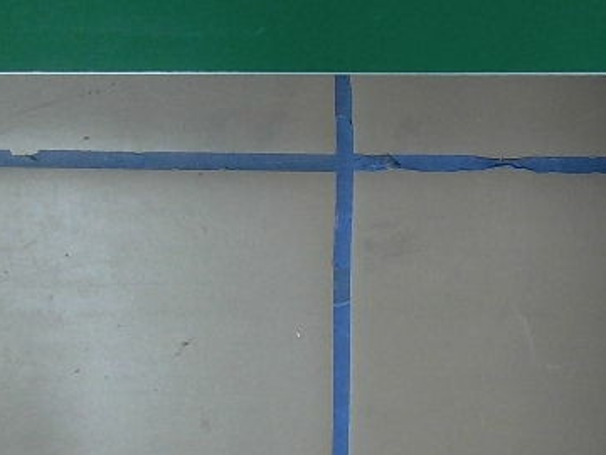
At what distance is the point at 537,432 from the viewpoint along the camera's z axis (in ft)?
1.53

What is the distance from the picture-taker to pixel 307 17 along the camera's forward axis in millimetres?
365

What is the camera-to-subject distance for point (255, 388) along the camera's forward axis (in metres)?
0.48

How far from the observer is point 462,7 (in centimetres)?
35.9

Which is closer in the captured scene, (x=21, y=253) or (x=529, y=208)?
(x=529, y=208)

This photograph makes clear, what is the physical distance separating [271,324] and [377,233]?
8.4 cm

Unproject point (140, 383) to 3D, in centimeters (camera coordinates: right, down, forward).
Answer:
(-9.7, 9.4, 48.2)

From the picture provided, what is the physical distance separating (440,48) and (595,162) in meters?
0.14

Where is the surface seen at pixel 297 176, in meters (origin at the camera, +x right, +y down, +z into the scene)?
(-0.003, -0.030, 0.451)

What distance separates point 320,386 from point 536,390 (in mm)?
131

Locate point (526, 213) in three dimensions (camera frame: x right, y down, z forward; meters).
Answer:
(0.130, -0.008, 0.444)

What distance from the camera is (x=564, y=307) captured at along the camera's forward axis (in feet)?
1.49

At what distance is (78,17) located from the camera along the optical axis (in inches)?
14.69

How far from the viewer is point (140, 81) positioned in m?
0.45

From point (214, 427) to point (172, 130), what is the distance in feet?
0.59

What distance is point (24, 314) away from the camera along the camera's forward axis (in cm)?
47.9

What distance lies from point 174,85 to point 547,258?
0.780 feet

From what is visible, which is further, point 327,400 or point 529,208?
point 327,400

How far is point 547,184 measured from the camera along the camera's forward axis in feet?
1.45

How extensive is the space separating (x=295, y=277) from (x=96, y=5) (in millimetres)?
184
